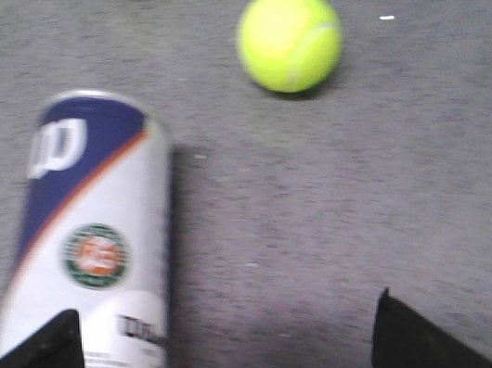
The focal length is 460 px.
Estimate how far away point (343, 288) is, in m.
0.263
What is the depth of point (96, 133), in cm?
22.8
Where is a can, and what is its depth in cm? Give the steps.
Position in the image: (91, 250)
Endpoints: (14, 265), (166, 269)
Span in pixels = √((166 − 14)² + (269 − 265)²) = 152 px
Physical span ≈ 6.9 cm
Distance from the camera = focal length × physical span / span in pixels = 460 × 6.9 / 152 = 20.9 cm
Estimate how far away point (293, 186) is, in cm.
29.7
